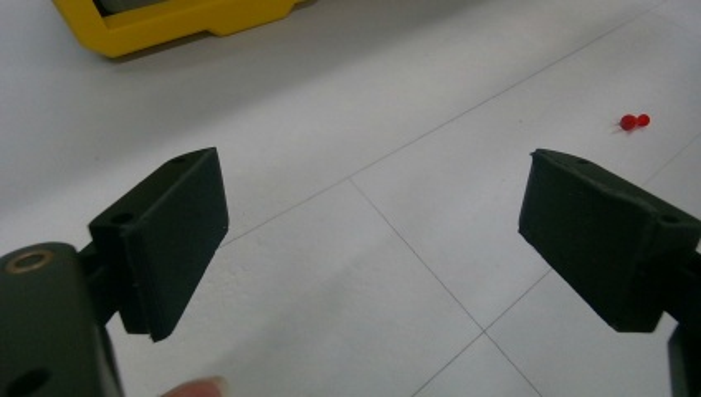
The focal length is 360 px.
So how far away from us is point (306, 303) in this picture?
5.7 in
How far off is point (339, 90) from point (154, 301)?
6.9 in
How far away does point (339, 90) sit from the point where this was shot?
8.6 in
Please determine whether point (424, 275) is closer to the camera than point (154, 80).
yes
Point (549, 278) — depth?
6.2 in
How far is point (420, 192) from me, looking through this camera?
7.1 in
